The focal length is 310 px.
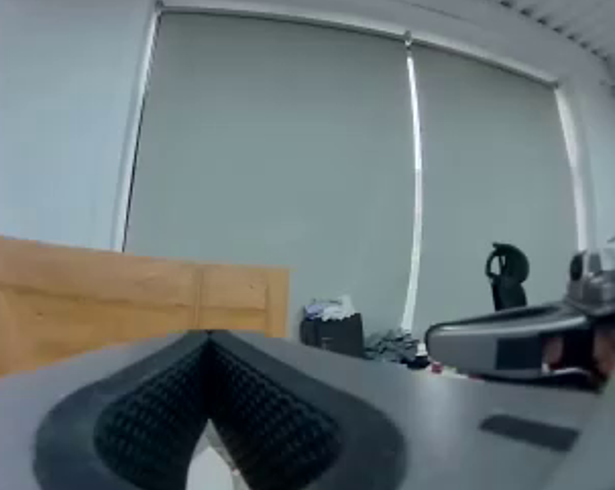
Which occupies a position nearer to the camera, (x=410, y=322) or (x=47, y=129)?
(x=47, y=129)

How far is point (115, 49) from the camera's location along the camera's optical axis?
120.2 centimetres

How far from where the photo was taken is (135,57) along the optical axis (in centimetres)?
124.4

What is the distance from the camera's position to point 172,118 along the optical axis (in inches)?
57.92

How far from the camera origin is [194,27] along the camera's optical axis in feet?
4.885

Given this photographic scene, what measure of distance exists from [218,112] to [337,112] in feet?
2.379

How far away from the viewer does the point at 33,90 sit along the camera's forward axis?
3.464 feet

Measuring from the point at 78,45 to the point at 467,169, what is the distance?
8.652 feet

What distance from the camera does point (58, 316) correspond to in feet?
3.667

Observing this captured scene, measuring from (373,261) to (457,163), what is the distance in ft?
3.040

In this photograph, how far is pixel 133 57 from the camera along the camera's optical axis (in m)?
1.240

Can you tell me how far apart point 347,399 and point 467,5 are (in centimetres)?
277.9

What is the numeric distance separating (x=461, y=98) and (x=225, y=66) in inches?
67.89

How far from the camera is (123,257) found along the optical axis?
48.12 inches

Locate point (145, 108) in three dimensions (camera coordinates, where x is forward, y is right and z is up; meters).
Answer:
(1.415, -0.874, 0.751)

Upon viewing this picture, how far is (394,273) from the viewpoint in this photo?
1.951 metres

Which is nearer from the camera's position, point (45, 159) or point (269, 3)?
point (45, 159)

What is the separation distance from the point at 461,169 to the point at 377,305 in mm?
1084

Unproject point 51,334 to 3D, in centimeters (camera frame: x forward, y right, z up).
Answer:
(110.7, -112.1, -49.0)

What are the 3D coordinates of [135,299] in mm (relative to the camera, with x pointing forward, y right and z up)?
(1246, -745, -280)

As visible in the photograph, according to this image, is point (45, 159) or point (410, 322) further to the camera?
point (410, 322)
